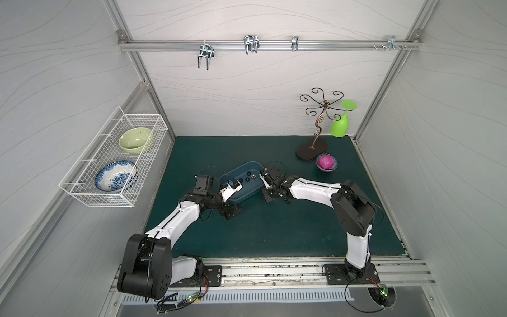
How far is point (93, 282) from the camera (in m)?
0.648
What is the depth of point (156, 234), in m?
0.454
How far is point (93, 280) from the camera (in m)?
0.651
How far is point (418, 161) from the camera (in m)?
0.804
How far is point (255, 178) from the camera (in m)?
1.029
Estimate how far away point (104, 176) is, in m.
0.631
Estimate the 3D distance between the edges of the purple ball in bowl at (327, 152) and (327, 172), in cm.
11.2
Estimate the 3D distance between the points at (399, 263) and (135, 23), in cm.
144.8
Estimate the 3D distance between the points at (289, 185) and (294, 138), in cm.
60.2
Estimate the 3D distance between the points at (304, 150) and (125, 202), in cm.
91.0
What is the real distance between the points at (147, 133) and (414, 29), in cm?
113.4
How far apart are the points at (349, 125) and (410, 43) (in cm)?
40.2
